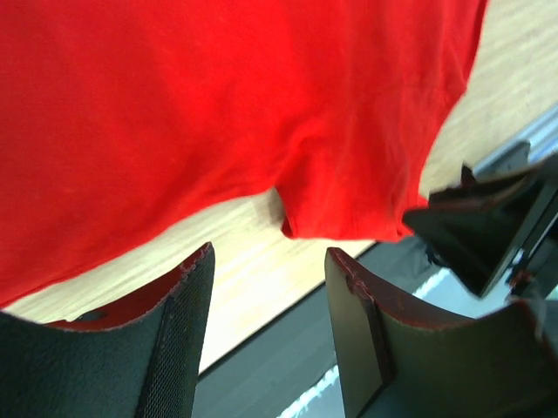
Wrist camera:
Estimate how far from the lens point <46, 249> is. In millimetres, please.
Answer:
150 mm.
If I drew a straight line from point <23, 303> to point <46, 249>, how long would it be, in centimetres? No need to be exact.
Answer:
3 cm.
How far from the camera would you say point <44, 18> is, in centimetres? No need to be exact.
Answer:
12 cm.
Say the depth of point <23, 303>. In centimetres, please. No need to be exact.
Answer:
16 cm.
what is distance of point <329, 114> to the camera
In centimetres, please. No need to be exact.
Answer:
22 cm.
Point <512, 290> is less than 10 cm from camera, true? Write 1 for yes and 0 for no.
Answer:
0
